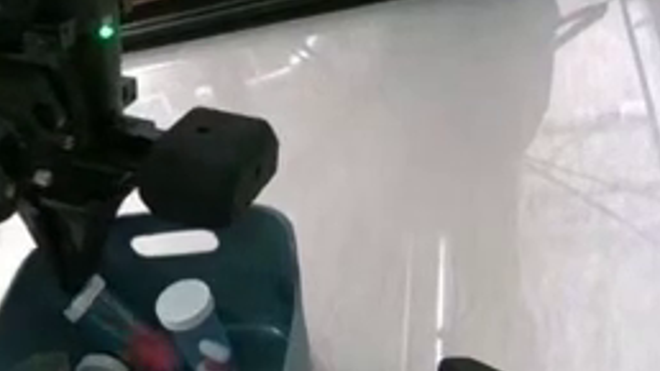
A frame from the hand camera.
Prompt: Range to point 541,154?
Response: 483 mm

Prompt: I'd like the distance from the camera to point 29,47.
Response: 296 mm

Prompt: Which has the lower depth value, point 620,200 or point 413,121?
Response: Point 620,200

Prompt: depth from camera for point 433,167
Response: 499 mm

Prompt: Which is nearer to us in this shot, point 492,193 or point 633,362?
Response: Point 633,362

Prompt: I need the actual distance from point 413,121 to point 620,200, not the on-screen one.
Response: 138 mm

